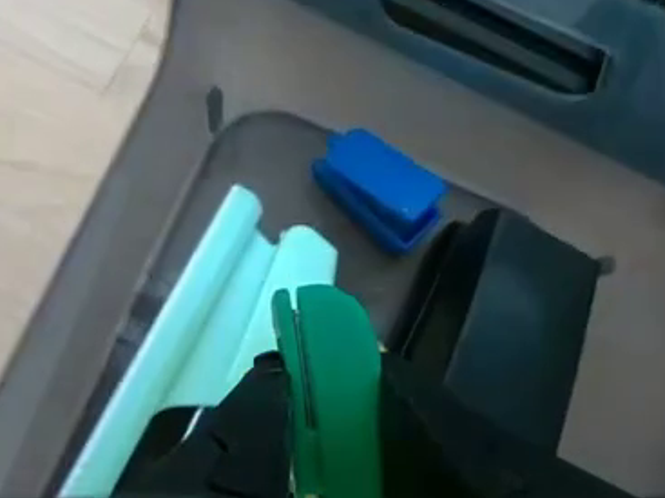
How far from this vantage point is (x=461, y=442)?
0.070 metres

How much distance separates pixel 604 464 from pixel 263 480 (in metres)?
0.165

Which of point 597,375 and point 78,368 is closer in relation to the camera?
point 78,368

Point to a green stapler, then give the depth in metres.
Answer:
(327, 399), 0.092 metres

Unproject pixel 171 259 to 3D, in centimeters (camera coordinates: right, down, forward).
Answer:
(-5.0, 0.3, 17.8)

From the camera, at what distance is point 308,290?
10.1cm

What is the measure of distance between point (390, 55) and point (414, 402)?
0.531ft

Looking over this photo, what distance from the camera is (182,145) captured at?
7.49 inches

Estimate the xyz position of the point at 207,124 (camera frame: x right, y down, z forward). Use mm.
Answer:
(-42, -42, 194)

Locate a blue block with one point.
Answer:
[379, 187]

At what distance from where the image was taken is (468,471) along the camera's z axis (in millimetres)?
64

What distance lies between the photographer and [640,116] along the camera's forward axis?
20.7 centimetres

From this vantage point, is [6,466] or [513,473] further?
[6,466]

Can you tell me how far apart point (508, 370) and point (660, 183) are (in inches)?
4.80

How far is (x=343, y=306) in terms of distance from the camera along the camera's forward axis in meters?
0.100

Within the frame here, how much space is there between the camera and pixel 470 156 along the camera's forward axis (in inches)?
8.22

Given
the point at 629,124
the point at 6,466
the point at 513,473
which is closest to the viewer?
the point at 513,473

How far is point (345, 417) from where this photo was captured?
92mm

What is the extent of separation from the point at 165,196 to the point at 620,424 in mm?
163
